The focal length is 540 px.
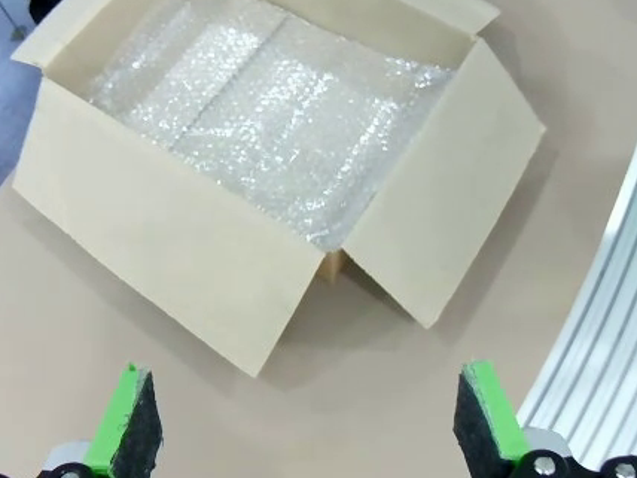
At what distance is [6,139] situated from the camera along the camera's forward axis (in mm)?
1644

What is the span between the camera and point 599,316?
64.0 cm

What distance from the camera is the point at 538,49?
1.923 ft

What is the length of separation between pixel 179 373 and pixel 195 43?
1.220 ft

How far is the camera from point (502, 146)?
0.487m

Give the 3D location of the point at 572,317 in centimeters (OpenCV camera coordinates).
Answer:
(32.9, 10.2, 64.3)

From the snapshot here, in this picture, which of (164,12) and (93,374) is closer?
(93,374)

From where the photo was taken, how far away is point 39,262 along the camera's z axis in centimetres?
52.3

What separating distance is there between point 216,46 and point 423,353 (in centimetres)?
39.9

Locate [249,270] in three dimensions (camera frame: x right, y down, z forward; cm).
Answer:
(-5.5, 2.5, 43.0)

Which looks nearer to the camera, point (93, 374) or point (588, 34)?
point (93, 374)

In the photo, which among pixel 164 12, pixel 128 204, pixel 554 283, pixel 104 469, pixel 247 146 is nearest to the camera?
pixel 104 469

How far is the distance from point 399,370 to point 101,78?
0.445 m

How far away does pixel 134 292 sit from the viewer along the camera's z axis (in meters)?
0.510

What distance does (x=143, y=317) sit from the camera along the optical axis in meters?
0.502

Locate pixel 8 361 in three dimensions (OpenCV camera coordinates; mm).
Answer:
(-323, 130, 491)

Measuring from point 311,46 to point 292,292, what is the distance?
0.304 meters

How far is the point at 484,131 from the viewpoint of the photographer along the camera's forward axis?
0.472 metres

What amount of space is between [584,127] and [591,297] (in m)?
0.231

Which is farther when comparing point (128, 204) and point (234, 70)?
point (234, 70)

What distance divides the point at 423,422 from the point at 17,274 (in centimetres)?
44.2

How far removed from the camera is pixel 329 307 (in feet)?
1.646

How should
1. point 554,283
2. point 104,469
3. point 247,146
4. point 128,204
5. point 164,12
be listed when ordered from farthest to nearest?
point 164,12 > point 247,146 > point 554,283 > point 128,204 > point 104,469
